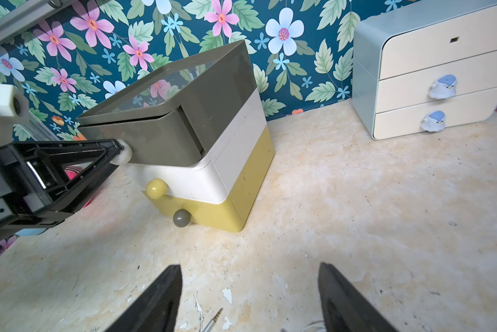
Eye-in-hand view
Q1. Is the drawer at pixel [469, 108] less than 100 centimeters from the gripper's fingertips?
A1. yes

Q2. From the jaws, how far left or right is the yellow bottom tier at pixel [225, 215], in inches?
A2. 1.2 left

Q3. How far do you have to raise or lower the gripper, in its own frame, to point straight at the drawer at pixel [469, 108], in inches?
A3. 1.1 up

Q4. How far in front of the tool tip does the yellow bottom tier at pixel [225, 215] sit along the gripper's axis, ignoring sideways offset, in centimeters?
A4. 16.2

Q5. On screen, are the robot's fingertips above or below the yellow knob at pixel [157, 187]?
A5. below

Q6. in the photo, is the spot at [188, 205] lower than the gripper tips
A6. no

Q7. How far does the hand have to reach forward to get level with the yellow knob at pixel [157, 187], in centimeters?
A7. 16.9

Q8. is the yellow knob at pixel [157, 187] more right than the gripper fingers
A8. no

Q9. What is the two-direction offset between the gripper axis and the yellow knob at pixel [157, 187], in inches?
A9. 5.0 left and 2.4 down

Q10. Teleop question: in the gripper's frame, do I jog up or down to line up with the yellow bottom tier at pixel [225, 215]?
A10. down

